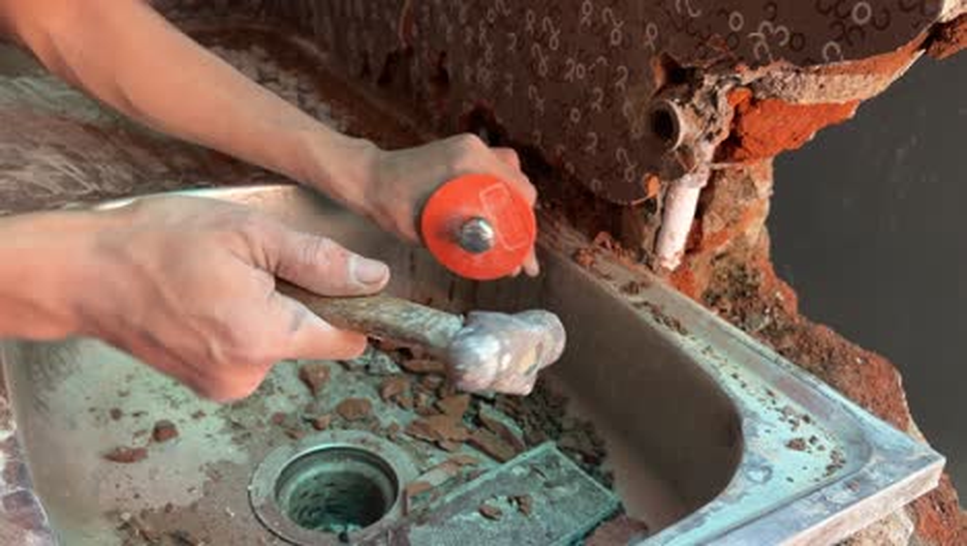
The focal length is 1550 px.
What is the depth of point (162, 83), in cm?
121.4
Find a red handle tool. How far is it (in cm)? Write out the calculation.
Location: (478, 226)
Edges: (424, 207), (532, 245)
Size in pixels = sqrt((532 - 424)^2 + (245 - 207)^2) = 114 px
Physical size ≈ 8.2 cm
Depth = focal length * physical size / size in pixels = 1550 * 8.2 / 114 = 111.5 cm
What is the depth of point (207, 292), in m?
0.929
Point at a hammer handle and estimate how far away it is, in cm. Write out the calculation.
Location: (383, 317)
Edges: (277, 288), (455, 334)
Size in pixels = sqrt((455 - 277)^2 + (334 - 288)^2) = 184 px
Physical size ≈ 11.2 cm
Depth = focal length * physical size / size in pixels = 1550 * 11.2 / 184 = 94.3 cm
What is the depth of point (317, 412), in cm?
124.3
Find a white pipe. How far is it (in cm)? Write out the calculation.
Location: (678, 218)
Edges: (662, 269), (697, 168)
Size in pixels = sqrt((697 - 662)^2 + (269 - 168)^2) = 107 px
Physical size ≈ 8.3 cm
Depth = focal length * physical size / size in pixels = 1550 * 8.3 / 107 = 120.2 cm
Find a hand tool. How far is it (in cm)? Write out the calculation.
Location: (453, 336)
Edges: (279, 290), (554, 360)
Size in pixels = sqrt((554 - 279)^2 + (360 - 290)^2) = 284 px
Physical size ≈ 17.0 cm
Depth = focal length * physical size / size in pixels = 1550 * 17.0 / 284 = 92.8 cm
